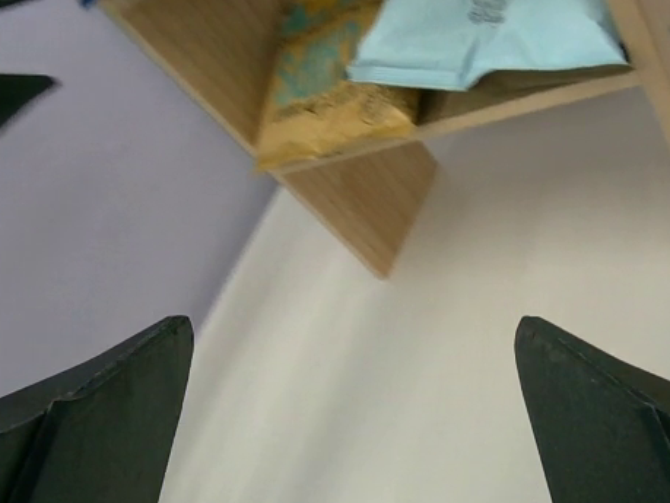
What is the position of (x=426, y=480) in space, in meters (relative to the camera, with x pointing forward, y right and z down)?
(0.505, 0.083, 0.205)

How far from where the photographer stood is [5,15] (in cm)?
83.5

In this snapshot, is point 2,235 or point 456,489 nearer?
point 456,489

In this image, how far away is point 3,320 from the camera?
0.802m

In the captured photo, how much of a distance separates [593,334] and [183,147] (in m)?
0.767

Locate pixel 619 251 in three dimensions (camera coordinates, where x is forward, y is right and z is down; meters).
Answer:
(0.520, 0.266, 0.000)

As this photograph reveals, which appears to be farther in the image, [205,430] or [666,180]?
[205,430]

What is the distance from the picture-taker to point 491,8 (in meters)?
0.367

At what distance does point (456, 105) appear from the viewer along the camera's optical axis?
0.441 metres

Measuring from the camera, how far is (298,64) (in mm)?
528

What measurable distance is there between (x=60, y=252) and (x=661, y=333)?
0.791 m

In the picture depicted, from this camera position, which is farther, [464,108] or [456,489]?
[456,489]

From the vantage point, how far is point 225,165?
1.076 m

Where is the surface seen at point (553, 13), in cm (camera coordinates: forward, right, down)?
(34.5, 13.4, -14.6)

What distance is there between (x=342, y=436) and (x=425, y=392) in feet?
0.345

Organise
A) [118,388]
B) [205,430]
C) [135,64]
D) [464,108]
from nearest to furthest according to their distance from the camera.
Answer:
[118,388] → [464,108] → [205,430] → [135,64]

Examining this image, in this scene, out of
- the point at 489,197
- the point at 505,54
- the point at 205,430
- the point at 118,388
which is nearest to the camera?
the point at 118,388

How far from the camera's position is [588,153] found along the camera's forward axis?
24.51 inches

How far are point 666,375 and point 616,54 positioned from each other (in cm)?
25.0

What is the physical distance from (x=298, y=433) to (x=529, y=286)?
30.4 centimetres

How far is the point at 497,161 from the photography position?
0.722 m

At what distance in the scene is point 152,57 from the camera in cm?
52.7

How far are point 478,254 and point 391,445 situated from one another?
0.231m
